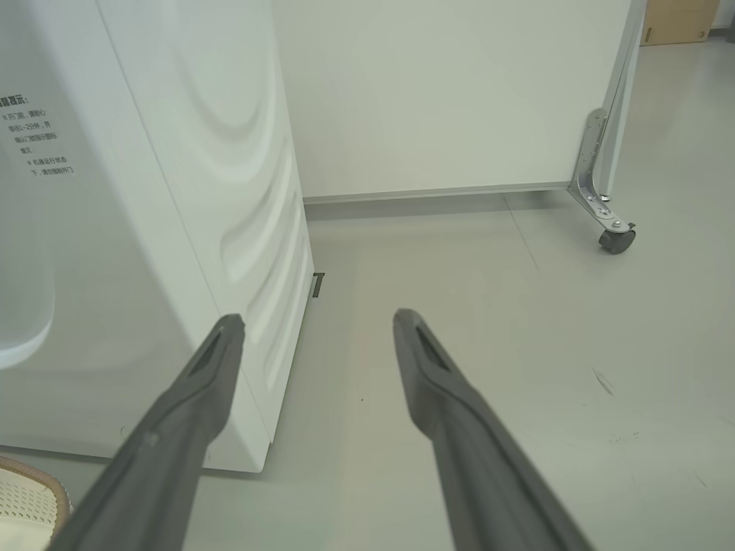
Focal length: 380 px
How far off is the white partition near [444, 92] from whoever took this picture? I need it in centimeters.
roughly 73.3 centimeters

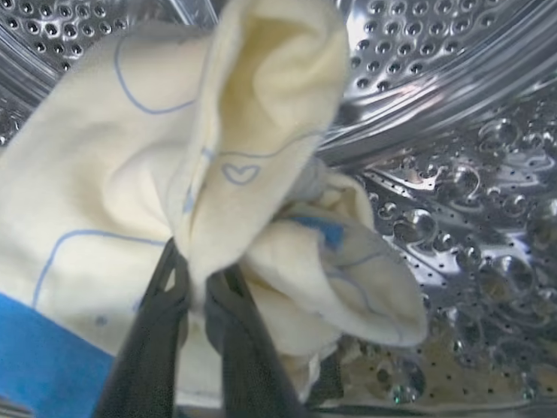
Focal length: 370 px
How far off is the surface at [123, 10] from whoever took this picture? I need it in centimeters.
roughly 22.5 centimeters

